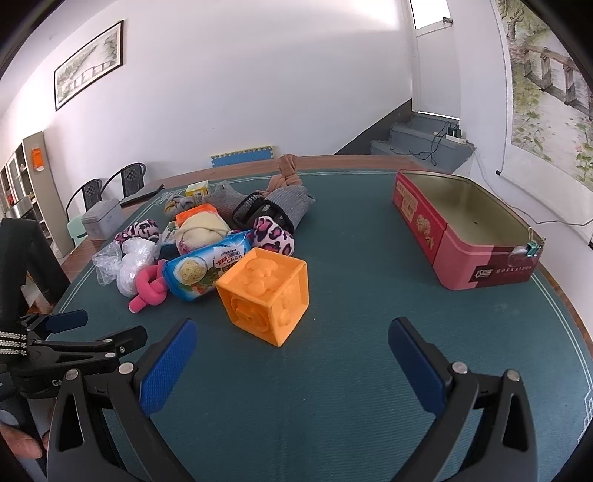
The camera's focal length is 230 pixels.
Question: which is nearer, the point at (437, 131) or the green mat near (334, 389)
Answer in a sentence.
Answer: Of the green mat near (334, 389) and the point at (437, 131), the one nearer the lens is the green mat near (334, 389).

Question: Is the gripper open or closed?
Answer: The gripper is open.

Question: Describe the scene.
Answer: A table with a dark green covering holds a pile of mixed items on the left, including socks, a blue packet, a pink toy and an orange cube with raised shapes. An open, empty red and pink box sits on the right. Behind the table are white walls with framed or hanging artwork, black chairs, shelves and some grey steps.

Question: From the camera's point of view, how much farther is the point at (401, 270) than the point at (360, 415)? Report lengths in mm. Answer in a sentence.
Answer: The range offset of the point at (401, 270) beyond the point at (360, 415) is 115mm.

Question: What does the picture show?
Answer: Black gripper jaws are in front of a green-covered table with a pile of assorted items and an open red box.

Question: From the camera, how far is the point at (202, 237)? Report lengths in mm. Answer in a sentence.
Answer: The point at (202, 237) appears at a camera distance of 238mm.

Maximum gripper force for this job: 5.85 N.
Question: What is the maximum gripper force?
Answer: The maximum gripper force is 5.85 N.

